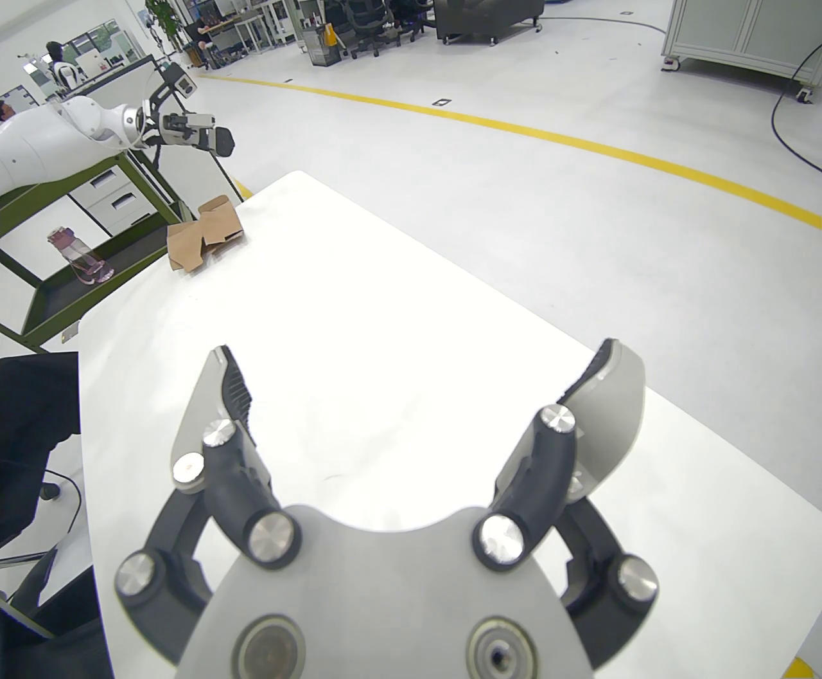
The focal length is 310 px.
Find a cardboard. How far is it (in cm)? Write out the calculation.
Pixel: (218, 225)
Opposite edges: (169, 255), (235, 213)
Apparent span = √((235 - 169)² + (255 - 213)²) = 78 px
True span ≈ 15.3 cm
Distance from the camera = focal length · true span / apparent span = 310 · 15.3 / 78 = 60.8 cm
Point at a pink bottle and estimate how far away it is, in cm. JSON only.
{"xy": [92, 269], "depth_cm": 85.6}
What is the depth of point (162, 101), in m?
0.551
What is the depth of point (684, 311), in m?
0.966
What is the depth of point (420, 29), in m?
3.484
